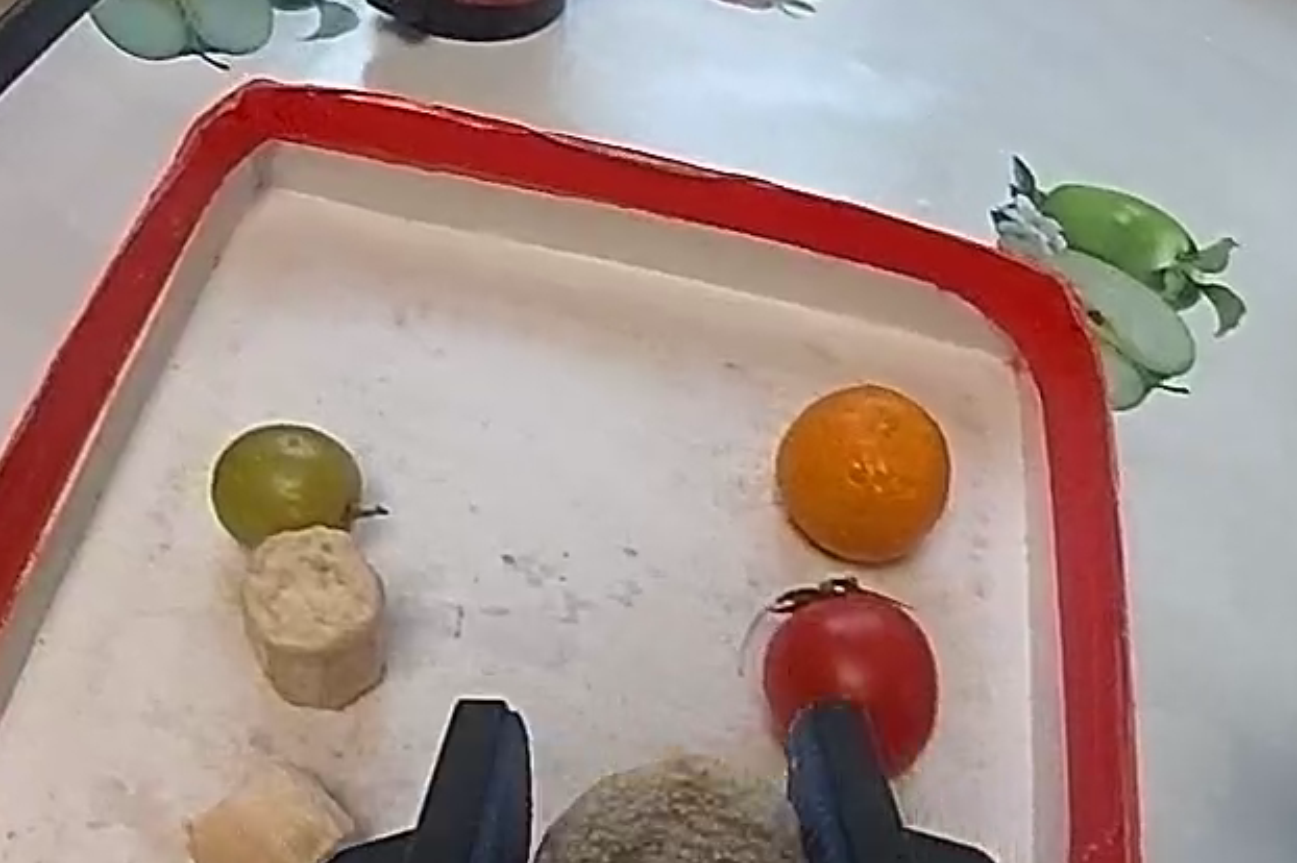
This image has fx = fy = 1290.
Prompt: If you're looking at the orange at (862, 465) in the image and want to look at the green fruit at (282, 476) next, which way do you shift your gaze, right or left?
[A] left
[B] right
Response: [A] left

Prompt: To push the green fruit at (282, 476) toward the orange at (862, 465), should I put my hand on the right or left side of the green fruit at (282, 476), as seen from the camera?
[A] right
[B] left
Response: [B] left

